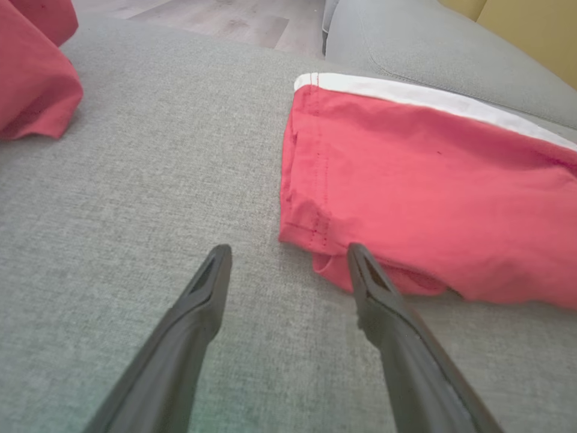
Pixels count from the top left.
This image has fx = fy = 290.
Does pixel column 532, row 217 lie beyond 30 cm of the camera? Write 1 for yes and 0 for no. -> 0
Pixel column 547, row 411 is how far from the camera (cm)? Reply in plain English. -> Pixel column 547, row 411 sits about 10 cm away.
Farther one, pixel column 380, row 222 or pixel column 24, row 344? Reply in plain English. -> Pixel column 380, row 222.
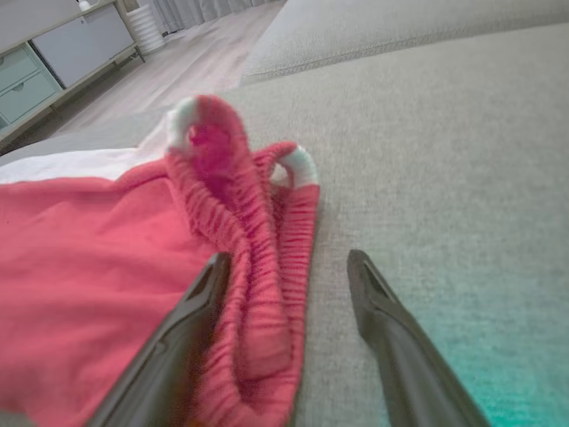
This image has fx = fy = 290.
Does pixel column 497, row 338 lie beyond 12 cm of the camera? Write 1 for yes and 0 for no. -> 0
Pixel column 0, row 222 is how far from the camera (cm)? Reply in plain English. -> Pixel column 0, row 222 sits about 18 cm away.
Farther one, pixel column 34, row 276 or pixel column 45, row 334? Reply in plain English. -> Pixel column 34, row 276.
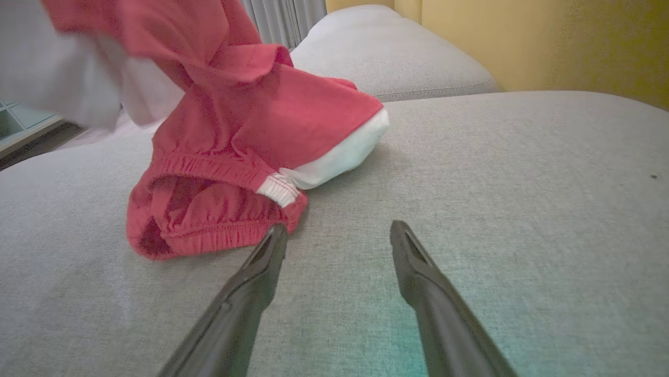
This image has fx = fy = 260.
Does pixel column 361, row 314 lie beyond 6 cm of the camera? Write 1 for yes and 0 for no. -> 1
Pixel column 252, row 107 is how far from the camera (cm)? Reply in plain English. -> Pixel column 252, row 107 sits about 16 cm away.
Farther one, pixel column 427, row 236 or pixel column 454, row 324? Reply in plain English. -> Pixel column 427, row 236.
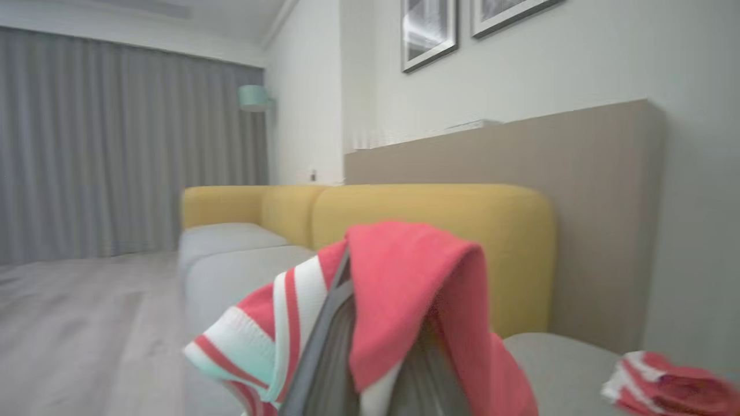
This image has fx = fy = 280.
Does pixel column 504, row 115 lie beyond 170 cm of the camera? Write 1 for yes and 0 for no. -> 0
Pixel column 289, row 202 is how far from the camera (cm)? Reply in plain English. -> Pixel column 289, row 202 sits about 188 cm away.
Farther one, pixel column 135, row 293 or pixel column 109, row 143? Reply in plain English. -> Pixel column 109, row 143.
